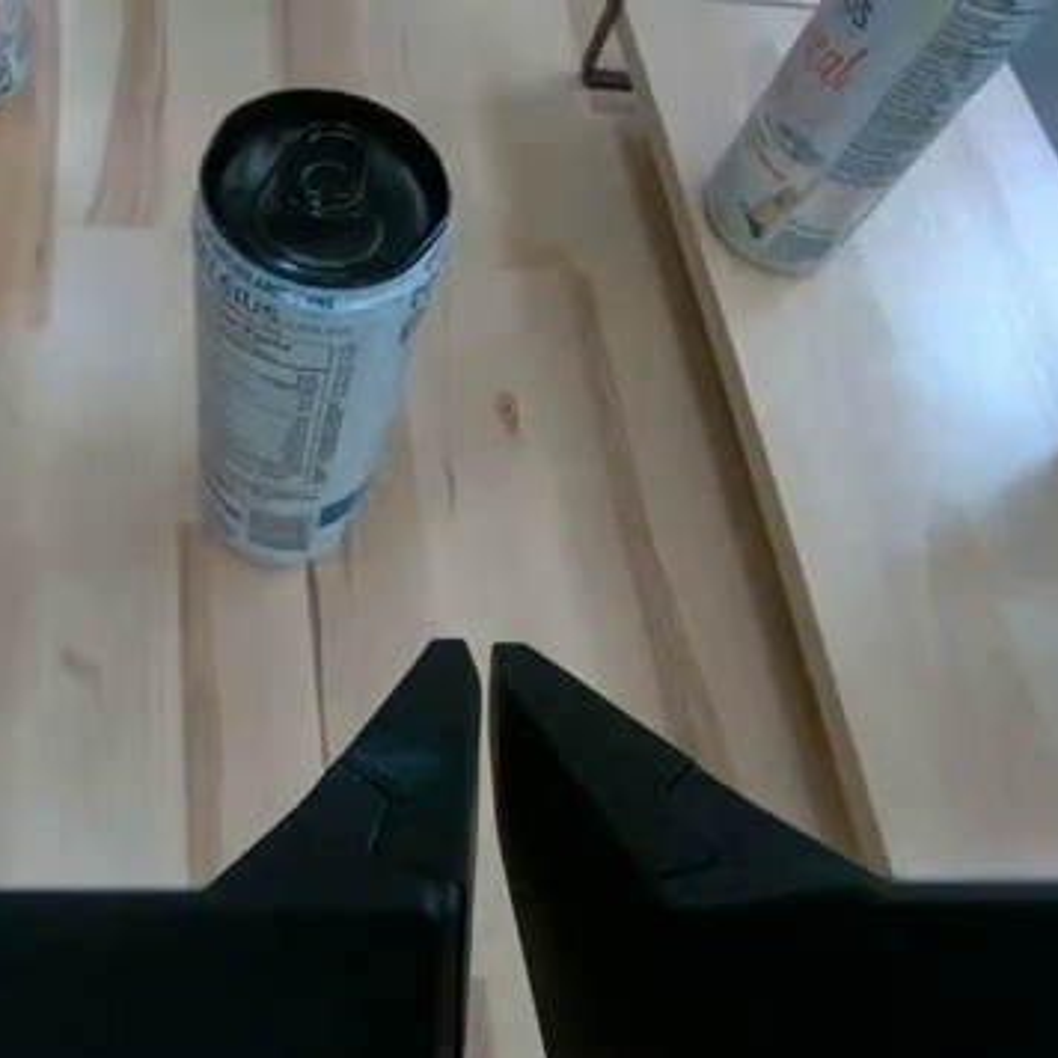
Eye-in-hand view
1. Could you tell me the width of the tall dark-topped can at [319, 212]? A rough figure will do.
5 cm
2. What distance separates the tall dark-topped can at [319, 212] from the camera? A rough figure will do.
21 cm
